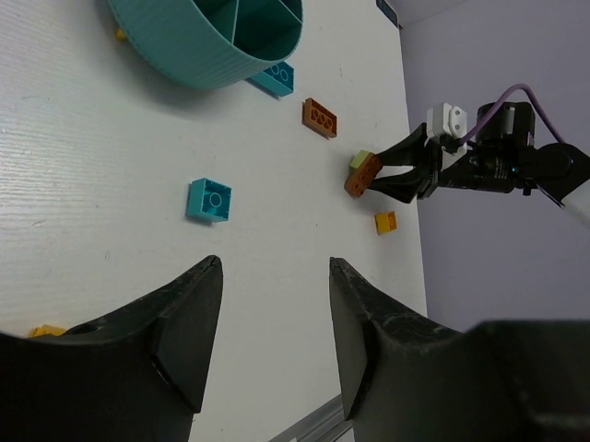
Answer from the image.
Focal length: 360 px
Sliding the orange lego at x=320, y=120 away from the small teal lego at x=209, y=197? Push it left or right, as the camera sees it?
Right
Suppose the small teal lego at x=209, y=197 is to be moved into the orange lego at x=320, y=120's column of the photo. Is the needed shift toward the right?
Yes
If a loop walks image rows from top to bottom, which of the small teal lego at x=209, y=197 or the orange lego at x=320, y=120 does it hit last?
The small teal lego
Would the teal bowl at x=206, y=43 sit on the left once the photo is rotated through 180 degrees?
No
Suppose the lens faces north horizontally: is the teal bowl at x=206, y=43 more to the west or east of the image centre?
West
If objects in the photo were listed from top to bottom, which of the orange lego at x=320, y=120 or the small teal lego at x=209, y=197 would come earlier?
The orange lego
